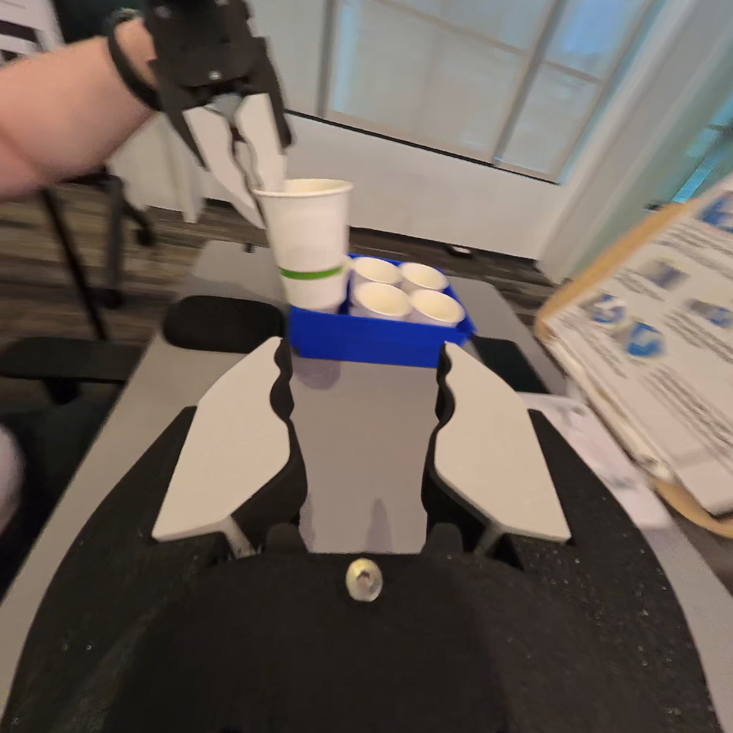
* **distance camera to the spot at (x=651, y=170):** 2.57 metres
* **distance camera to the spot at (x=161, y=164):** 2.23 metres
* **distance camera to the spot at (x=518, y=41):** 2.22 metres
* **distance camera to the spot at (x=249, y=13):** 0.22 metres
* **distance camera to the spot at (x=326, y=136):** 2.42 metres
